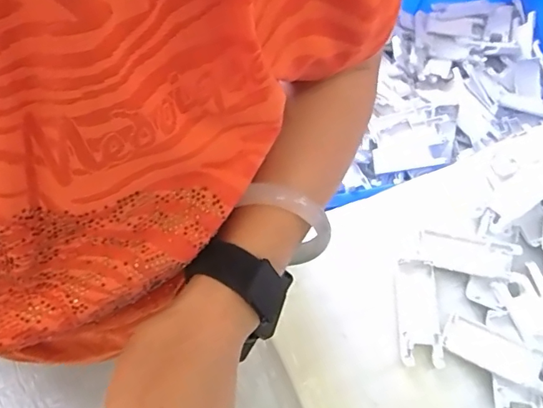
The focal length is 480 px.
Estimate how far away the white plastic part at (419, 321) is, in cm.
48.8
